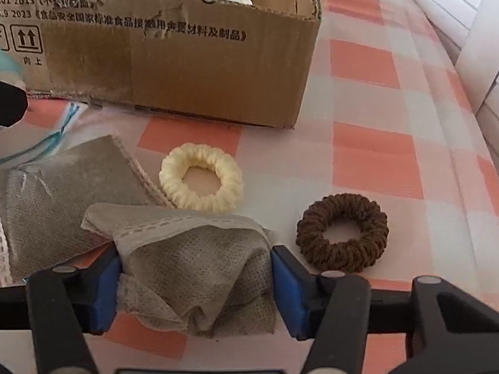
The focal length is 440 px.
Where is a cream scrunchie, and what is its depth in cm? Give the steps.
Position in the image: (190, 155)
Endpoints: (159, 172), (242, 182)
Apparent span = sqrt((242 - 159)**2 + (182 - 172)**2) = 84 px
Physical span ~ 4.2 cm
Distance from the camera = focal length * physical span / apparent span = 440 * 4.2 / 84 = 22.0 cm
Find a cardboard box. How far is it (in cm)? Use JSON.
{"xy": [151, 49], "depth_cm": 23.4}
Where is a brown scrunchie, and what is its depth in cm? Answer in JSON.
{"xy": [353, 255], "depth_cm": 18.8}
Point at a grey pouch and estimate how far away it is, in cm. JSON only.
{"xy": [40, 192], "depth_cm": 19.6}
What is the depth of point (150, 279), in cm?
12.5
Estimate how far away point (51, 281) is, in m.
0.09
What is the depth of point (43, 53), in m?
0.25
